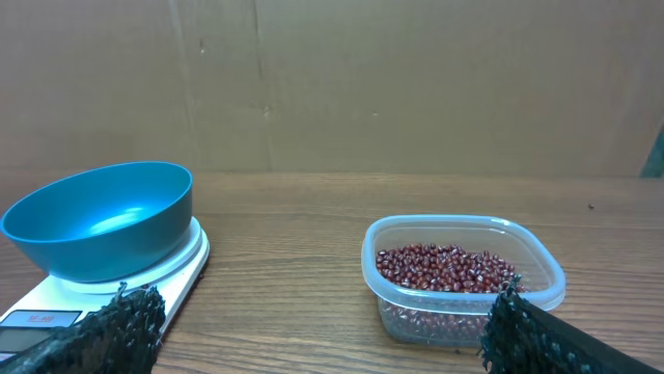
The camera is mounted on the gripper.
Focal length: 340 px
**Would shoving the scale at [58, 302] leftward bring it closer to the middle of the picture?**
No

**Which side edge, right or left, could the scale at [58, 302] reach only after the longer sideways trip?**
Right

**Would a person facing the camera need to reach to their left to get the blue bowl at [105, 244]?**
No

